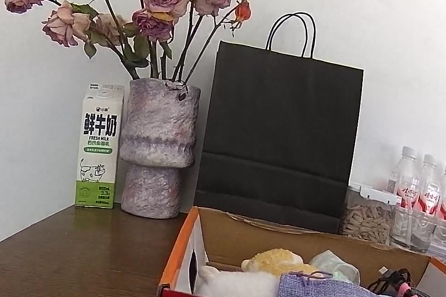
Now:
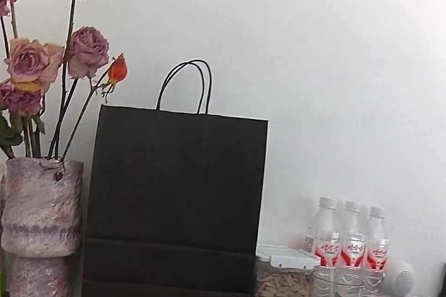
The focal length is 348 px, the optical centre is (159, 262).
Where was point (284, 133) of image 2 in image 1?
[373, 86]
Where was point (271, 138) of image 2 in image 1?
[365, 86]
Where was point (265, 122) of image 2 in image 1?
[361, 71]
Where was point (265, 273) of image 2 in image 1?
[355, 202]
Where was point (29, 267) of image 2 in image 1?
[146, 176]
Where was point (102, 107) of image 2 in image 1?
[221, 43]
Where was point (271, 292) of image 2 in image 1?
[358, 221]
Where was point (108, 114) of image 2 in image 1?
[227, 49]
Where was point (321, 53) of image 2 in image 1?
[407, 20]
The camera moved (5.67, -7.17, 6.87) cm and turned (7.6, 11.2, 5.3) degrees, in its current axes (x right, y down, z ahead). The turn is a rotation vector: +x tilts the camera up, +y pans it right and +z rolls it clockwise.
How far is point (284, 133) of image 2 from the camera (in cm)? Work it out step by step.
Same point in image 1: (373, 86)
Lens distortion: too large to triangulate
Estimated depth ≈ 58.6 cm
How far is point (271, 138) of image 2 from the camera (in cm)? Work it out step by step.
Same point in image 1: (365, 86)
Lens distortion: too large to triangulate
Estimated depth ≈ 58.8 cm
